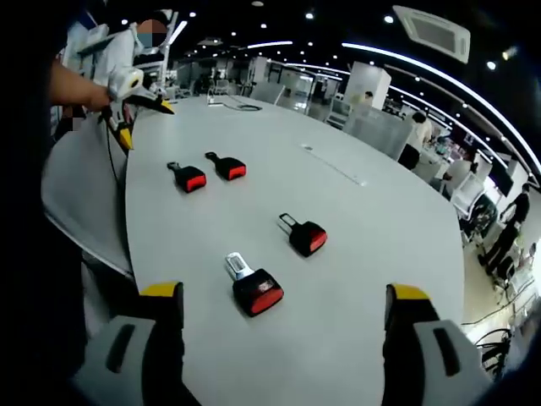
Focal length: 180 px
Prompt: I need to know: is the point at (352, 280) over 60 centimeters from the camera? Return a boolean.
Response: False

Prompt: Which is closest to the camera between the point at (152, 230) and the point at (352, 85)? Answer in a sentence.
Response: The point at (152, 230) sits closer.

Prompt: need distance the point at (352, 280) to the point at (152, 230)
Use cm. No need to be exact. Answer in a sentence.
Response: They're about 34 centimeters apart.

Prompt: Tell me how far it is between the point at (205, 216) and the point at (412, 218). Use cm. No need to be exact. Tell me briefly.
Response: Just about 55 centimeters.

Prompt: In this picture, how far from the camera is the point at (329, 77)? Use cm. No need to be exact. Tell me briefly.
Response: Depth: 527 centimeters.

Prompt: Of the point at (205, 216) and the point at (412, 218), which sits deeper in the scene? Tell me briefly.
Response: Looks like the point at (412, 218).

